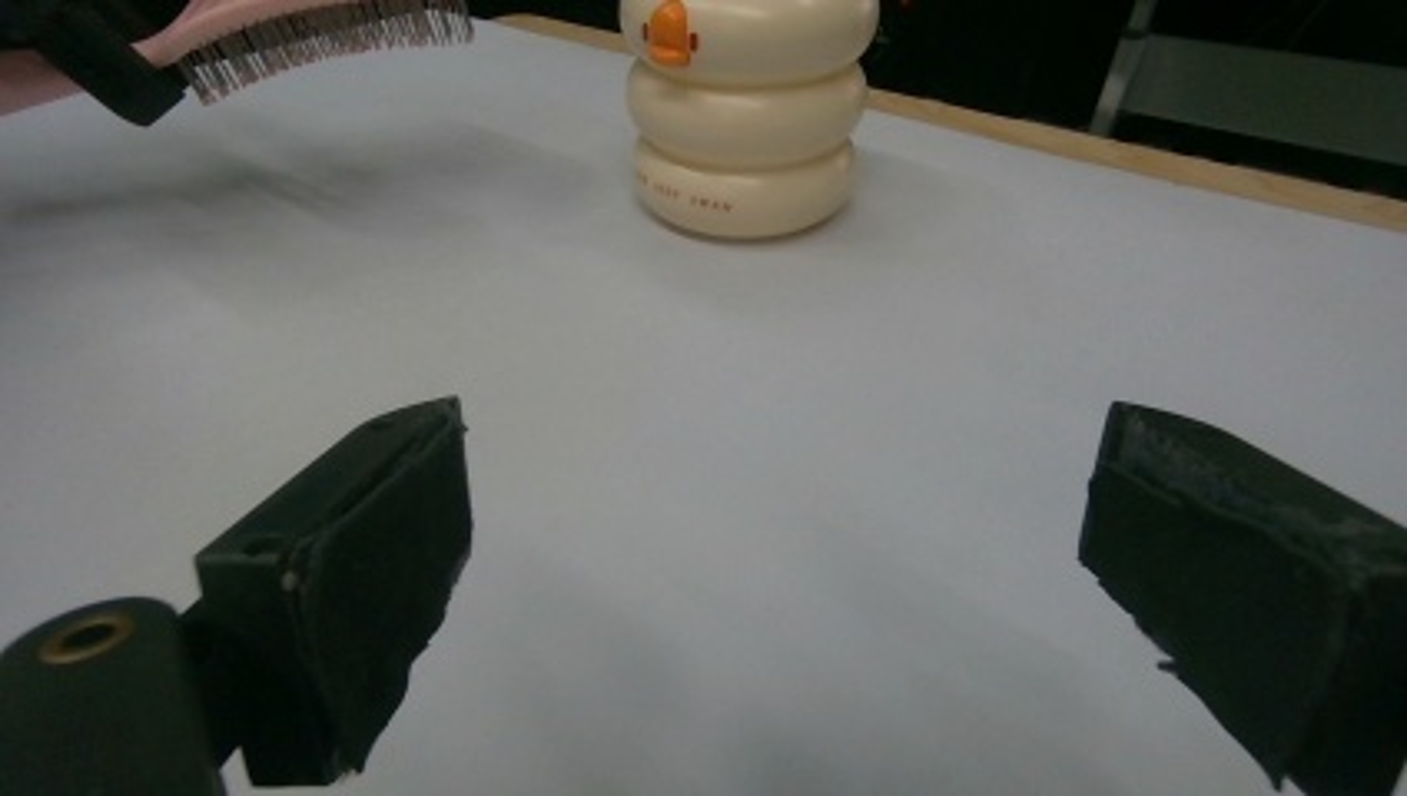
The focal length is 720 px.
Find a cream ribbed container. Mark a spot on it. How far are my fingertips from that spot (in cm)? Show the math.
Where the fingertips would meet: at (759, 439), depth ≈ 11.2 cm
Cream ribbed container: at (744, 91), depth ≈ 27.1 cm
Forward = object depth - fingertip depth = 27.1 - 11.2 = 15.9 cm
Right of the fingertips ≈ 0.7 cm
Down from the fingertips ≈ -12.2 cm
Straight-line distance = √(forward² + right² + down²) = √(15.9² + 0.7² + (-12.2)²) = 20.1 cm
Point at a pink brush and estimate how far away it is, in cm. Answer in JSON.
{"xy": [230, 41], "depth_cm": 28.5}
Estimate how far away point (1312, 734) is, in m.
0.061
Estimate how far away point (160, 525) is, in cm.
19.7
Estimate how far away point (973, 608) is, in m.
0.175
